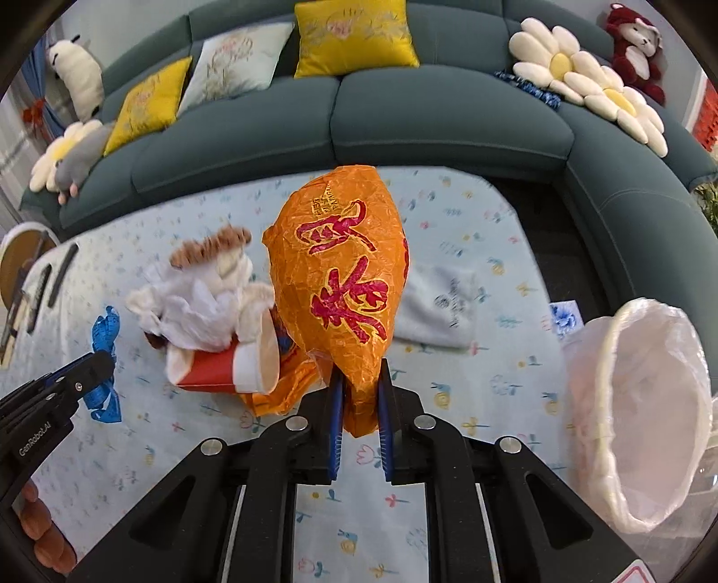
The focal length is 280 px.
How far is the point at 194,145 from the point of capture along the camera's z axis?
23.98 inches

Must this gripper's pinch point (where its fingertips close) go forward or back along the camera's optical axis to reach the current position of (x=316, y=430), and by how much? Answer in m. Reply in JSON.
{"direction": "back", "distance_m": 0.051}

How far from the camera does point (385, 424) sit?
3.22 inches

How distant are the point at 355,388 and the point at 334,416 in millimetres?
19

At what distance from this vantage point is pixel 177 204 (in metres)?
0.349

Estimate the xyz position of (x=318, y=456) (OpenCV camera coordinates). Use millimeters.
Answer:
(-12, 43, 69)

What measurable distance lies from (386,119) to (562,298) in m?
0.713

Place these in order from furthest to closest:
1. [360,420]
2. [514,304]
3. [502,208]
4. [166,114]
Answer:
[166,114], [502,208], [514,304], [360,420]

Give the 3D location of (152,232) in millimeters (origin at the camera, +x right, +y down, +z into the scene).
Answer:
(-314, -106, 326)

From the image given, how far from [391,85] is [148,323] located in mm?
795

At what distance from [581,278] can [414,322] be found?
2.818 feet

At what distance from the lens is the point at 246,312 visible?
0.185 m

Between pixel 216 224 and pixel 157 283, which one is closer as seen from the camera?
pixel 157 283

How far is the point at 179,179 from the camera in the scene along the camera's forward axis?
0.651 metres

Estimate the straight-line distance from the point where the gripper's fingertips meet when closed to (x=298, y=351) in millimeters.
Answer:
94

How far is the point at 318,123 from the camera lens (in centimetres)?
59.1

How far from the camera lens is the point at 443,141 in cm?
58.9

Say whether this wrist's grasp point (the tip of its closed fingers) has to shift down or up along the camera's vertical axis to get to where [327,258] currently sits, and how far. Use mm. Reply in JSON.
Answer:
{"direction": "up", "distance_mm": 55}

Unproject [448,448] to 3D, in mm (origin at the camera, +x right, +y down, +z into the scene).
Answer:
(24, 40, 65)

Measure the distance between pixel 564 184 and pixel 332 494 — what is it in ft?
2.984

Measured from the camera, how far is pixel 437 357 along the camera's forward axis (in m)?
0.210

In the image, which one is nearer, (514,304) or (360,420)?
(360,420)

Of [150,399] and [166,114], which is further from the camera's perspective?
[166,114]

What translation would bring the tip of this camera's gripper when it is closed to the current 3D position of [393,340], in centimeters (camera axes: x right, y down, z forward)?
(2.5, -0.5, 9.2)

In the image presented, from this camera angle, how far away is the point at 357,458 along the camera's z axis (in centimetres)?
17.8

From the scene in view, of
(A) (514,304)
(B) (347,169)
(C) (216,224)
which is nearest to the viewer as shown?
(B) (347,169)

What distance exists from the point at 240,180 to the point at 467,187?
64.8 centimetres
